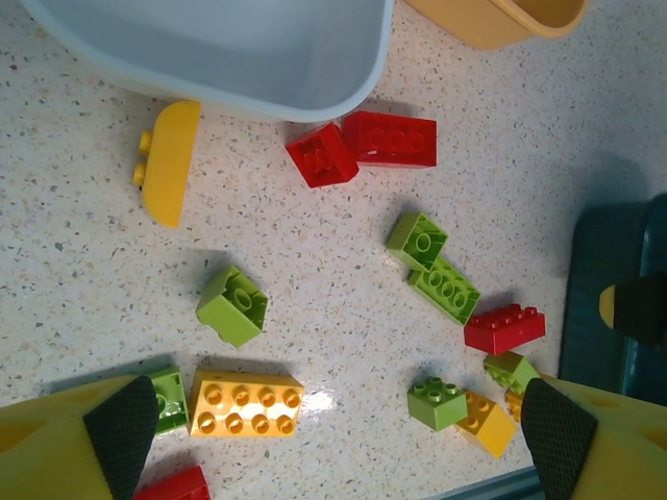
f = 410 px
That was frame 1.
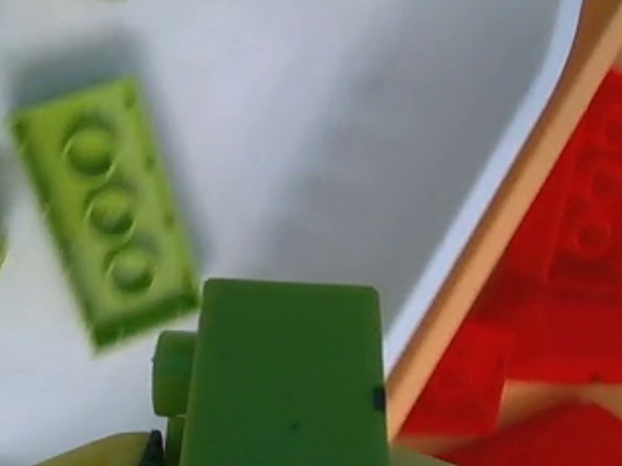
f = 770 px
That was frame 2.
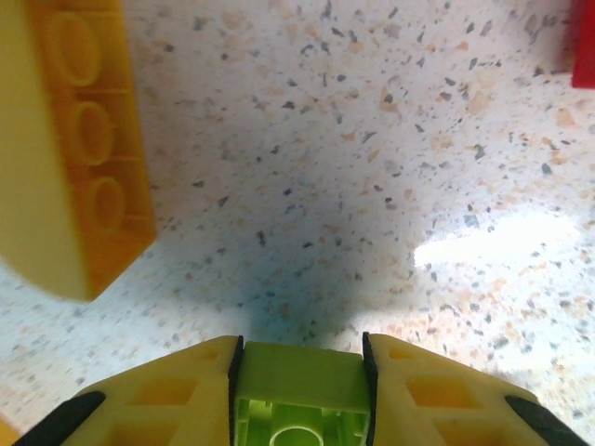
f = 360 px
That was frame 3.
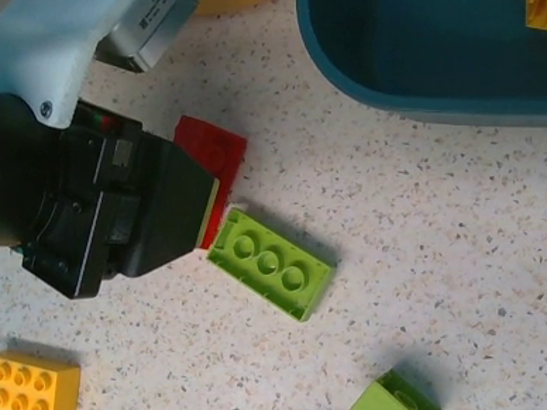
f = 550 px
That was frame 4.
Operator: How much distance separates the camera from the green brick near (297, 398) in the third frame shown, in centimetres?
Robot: approx. 7.8cm
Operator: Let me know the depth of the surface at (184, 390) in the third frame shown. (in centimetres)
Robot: approx. 6.9cm
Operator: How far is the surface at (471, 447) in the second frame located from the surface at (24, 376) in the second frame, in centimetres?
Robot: approx. 14.2cm
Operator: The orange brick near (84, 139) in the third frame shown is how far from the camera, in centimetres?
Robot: approx. 7.2cm
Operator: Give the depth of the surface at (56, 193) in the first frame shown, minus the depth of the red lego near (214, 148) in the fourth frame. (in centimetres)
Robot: -9.4cm
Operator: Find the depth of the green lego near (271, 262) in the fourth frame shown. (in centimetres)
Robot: approx. 28.3cm
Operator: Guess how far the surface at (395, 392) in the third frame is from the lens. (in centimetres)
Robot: approx. 6.3cm
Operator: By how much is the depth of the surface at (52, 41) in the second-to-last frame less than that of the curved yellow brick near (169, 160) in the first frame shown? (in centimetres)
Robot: 13.4cm
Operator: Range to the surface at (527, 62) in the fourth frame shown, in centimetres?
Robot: approx. 24.6cm
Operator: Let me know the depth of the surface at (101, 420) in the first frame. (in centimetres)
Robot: approx. 7.3cm
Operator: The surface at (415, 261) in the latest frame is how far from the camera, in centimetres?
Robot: approx. 26.0cm
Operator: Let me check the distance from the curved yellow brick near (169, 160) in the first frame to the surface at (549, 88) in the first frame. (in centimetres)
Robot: approx. 34.9cm
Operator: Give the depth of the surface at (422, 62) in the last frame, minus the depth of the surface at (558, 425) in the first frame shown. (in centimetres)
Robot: 18.7cm
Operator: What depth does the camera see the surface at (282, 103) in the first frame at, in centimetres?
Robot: approx. 24.2cm
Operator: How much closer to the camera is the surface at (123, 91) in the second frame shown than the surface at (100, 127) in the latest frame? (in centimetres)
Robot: 2.9cm
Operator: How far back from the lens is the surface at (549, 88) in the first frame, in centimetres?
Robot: approx. 37.3cm
